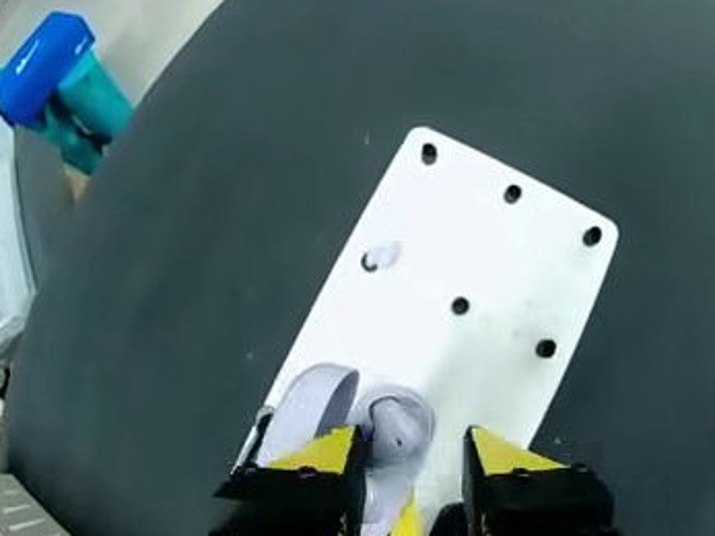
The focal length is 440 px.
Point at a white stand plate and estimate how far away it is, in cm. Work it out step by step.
Location: (468, 316)
Edges: (331, 276), (554, 392)
Apparent size = √((554 − 331)² + (392 − 276)²) = 251 px
True size ≈ 15.9 cm
Depth = focal length × true size / apparent size = 440 × 15.9 / 251 = 27.9 cm
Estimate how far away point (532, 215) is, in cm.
27.6
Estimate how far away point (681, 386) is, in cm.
26.5
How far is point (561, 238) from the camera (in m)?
0.274
